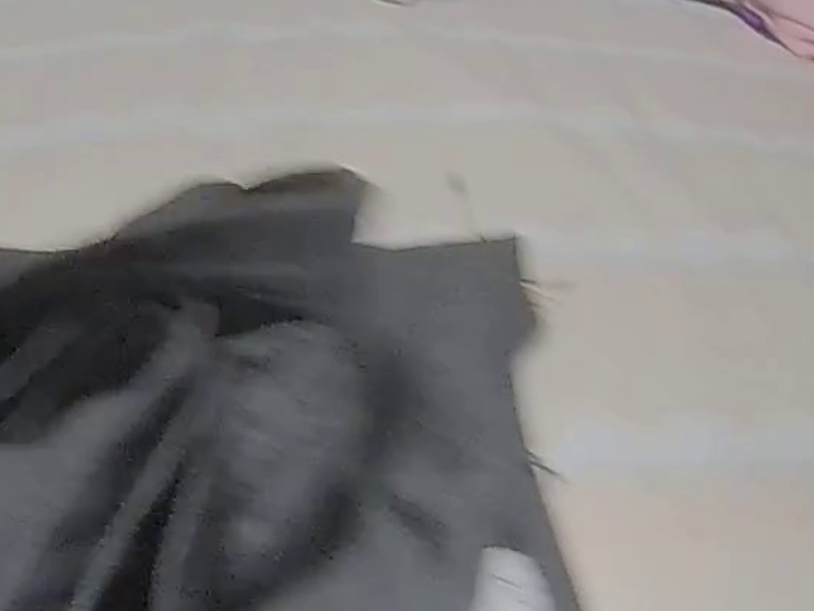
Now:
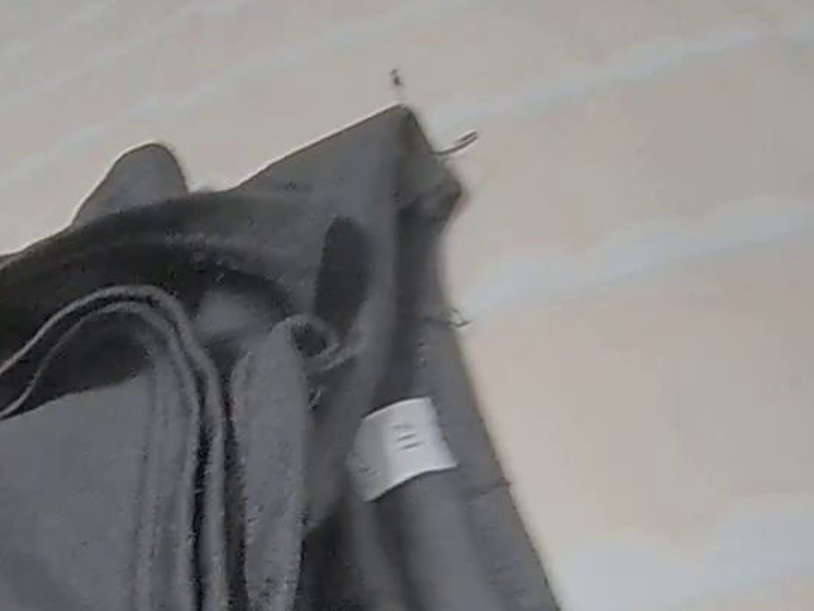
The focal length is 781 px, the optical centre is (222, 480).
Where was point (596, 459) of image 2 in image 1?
out of view
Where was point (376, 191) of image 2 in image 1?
[494, 321]
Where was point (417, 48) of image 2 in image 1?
[474, 157]
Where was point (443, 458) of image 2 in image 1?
out of view
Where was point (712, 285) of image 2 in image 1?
[766, 494]
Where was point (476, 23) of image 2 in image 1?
[531, 149]
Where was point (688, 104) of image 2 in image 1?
[734, 304]
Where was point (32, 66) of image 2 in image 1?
[14, 23]
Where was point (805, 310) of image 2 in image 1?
out of view
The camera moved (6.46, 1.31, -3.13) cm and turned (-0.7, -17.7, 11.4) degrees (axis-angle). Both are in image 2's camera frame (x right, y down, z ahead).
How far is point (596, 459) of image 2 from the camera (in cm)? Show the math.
Match in image 1: out of view, so can't triangulate
Depth ≈ 13.6 cm
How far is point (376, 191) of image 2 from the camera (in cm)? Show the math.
Match in image 1: (494, 321)
Lens distortion: too large to triangulate
Depth ≈ 16.5 cm
